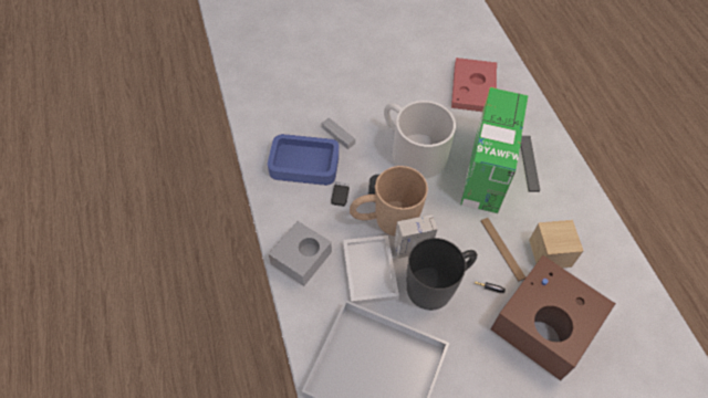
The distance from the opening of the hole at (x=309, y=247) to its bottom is 1.8 cm.
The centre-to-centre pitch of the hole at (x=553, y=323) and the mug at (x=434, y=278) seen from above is 15.9 cm.
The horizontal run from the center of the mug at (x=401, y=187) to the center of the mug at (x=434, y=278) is 11.9 cm.
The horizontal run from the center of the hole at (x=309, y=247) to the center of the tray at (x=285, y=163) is 16.4 cm.
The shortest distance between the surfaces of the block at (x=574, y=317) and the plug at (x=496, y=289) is 1.3 cm.
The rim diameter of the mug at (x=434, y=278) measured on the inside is 7.1 cm.
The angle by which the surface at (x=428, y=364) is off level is 0°.
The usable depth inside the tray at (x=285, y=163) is 1.6 cm.
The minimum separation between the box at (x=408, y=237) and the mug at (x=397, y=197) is 0.6 cm.
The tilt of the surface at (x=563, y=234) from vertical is 90°.
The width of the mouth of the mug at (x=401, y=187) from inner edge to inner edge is 6.7 cm.
